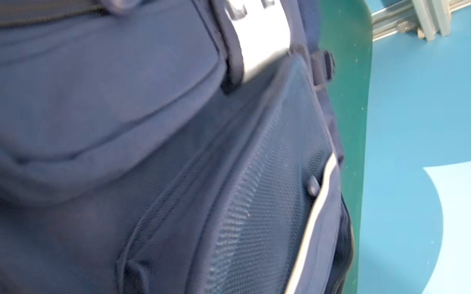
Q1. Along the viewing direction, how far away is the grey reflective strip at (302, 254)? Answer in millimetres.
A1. 150 millimetres.

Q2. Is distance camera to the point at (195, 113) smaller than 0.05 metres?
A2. No.

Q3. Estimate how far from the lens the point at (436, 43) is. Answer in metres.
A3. 0.506 metres.

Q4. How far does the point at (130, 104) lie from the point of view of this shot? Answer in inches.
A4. 3.2 inches.

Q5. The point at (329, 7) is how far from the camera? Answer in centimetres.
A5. 40.3 centimetres.

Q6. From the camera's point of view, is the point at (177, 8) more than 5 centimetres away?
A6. Yes.

